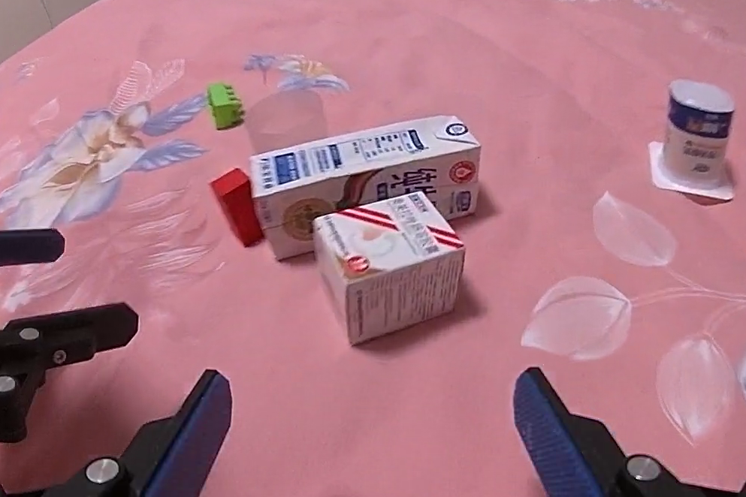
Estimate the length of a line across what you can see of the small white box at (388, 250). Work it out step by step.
Physical size ≈ 5.7 cm
Edge pixels: (373, 205), (415, 325)
Size in pixels = sqrt((415 - 373)^2 + (325 - 205)^2) = 127 px
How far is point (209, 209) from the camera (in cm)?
28.5
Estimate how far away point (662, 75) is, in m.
0.347
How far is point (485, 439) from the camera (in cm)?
17.1
